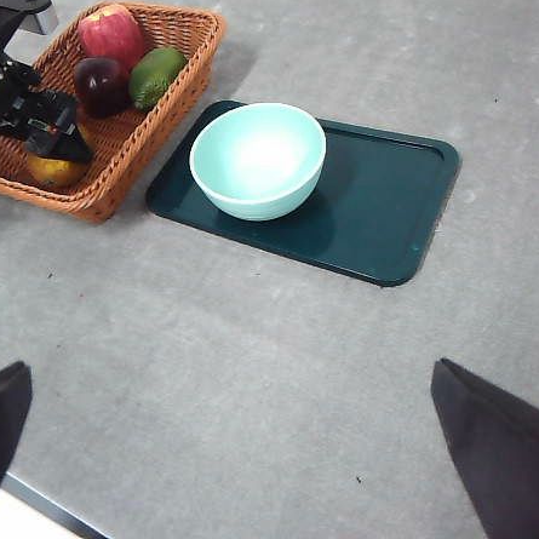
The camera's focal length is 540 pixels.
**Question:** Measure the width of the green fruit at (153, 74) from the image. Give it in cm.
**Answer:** 4.2

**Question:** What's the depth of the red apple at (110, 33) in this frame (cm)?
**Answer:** 59.7

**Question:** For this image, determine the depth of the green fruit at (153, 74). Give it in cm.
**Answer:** 56.3

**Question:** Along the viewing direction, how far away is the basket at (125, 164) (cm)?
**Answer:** 49.8

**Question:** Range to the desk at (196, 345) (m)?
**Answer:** 0.438

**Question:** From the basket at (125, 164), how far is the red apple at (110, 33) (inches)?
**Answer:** 7.4

